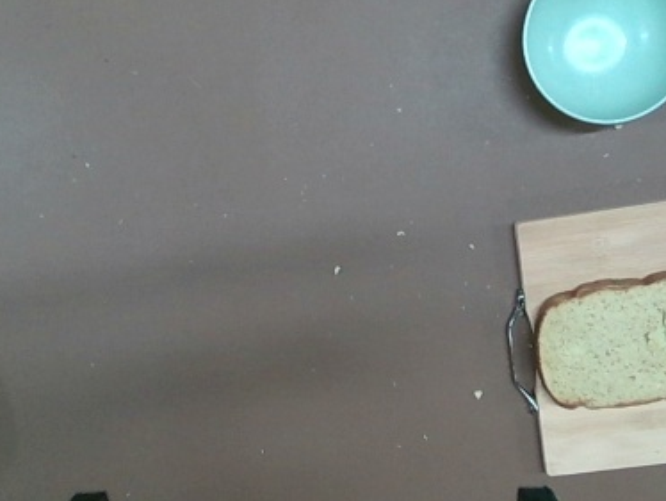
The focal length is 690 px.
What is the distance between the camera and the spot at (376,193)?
61.3 centimetres
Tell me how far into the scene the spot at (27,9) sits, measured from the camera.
62.4 centimetres
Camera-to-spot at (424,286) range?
62.1 centimetres
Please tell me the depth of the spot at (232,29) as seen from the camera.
60.5 centimetres
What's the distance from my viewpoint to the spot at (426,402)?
63.7 centimetres
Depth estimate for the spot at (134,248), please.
64.7 centimetres
